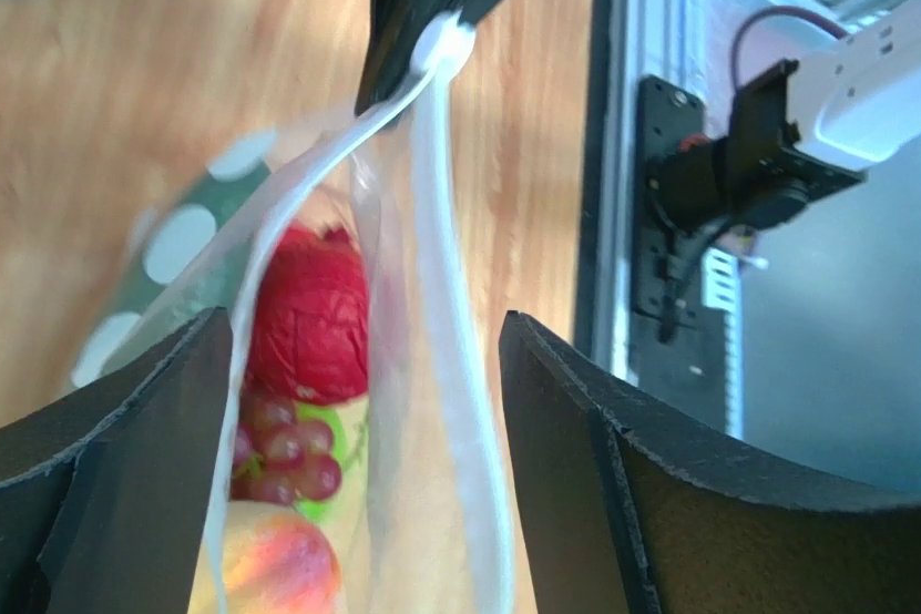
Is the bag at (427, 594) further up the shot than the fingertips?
nope

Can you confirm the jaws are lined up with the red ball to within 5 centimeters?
nope

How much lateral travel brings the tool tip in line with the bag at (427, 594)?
right: 3.3 centimeters

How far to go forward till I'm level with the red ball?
roughly 6.4 centimeters

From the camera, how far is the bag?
roughly 40.9 centimeters

